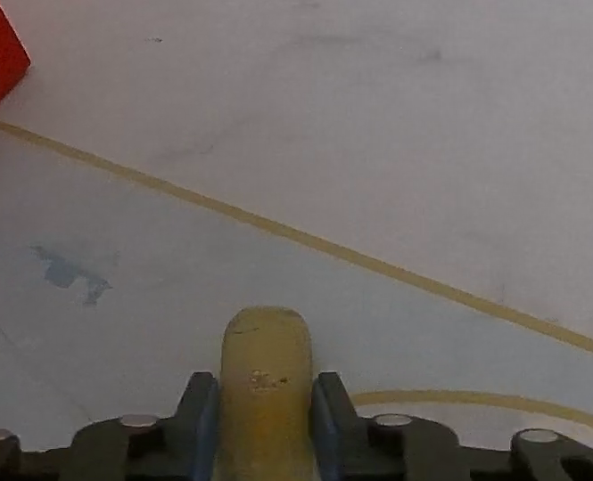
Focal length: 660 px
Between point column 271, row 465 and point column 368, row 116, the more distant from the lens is point column 368, row 116.
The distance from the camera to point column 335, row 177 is 20.8 centimetres.
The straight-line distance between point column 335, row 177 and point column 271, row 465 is 10.2 centimetres.
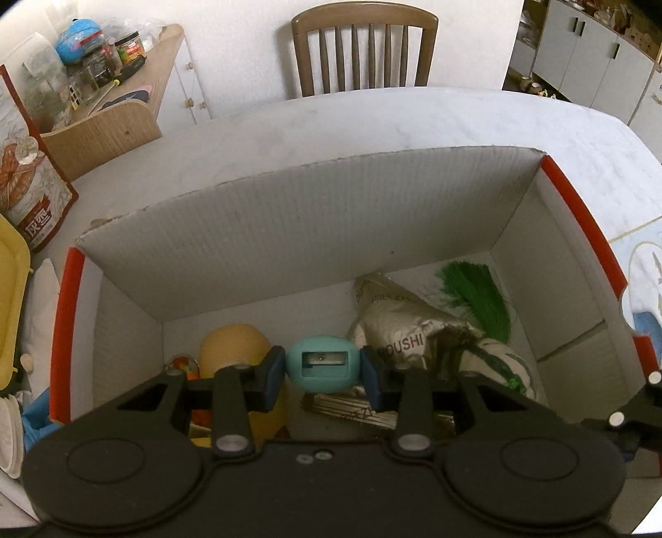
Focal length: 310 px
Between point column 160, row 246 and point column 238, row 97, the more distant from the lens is point column 238, row 97.
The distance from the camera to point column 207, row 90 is 78.6 centimetres.
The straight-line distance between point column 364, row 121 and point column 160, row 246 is 26.7 centimetres.
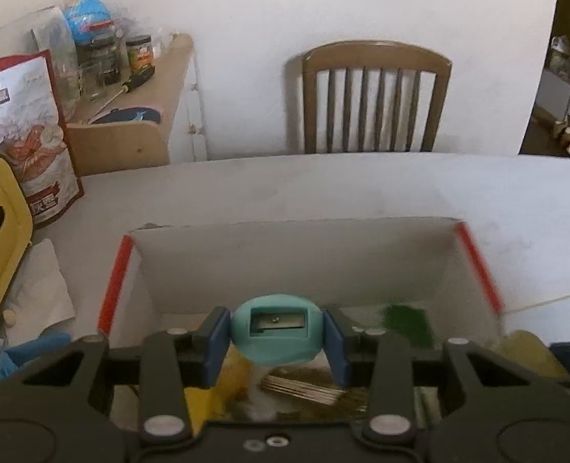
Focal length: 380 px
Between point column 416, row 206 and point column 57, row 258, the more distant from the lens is point column 416, row 206.
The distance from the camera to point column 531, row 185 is 50.4 centimetres.
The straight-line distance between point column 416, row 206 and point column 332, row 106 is 65.5 centimetres.
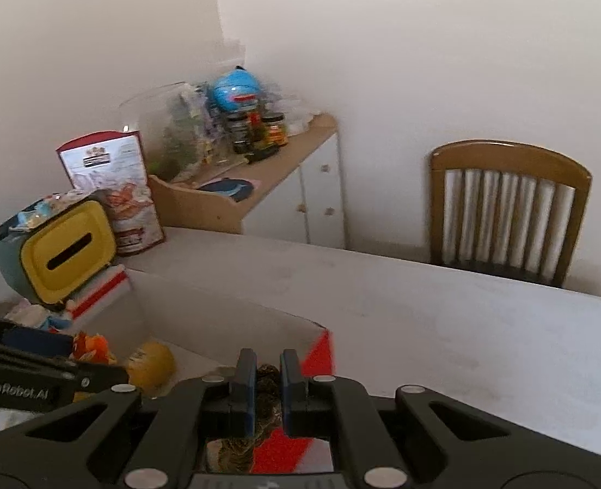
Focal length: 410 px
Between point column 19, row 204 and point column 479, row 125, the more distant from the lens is point column 479, row 125.
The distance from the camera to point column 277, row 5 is 103.4 centimetres.
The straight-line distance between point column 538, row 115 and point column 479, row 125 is 17.3 centimetres.
